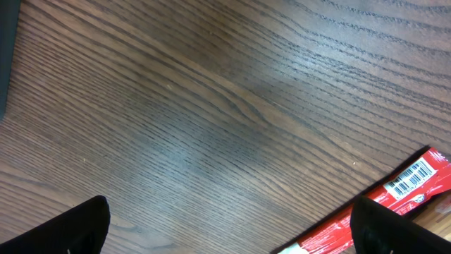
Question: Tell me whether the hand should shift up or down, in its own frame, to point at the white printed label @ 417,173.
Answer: down

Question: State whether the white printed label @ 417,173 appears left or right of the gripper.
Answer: right

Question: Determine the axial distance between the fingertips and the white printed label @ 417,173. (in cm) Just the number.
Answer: 6.2

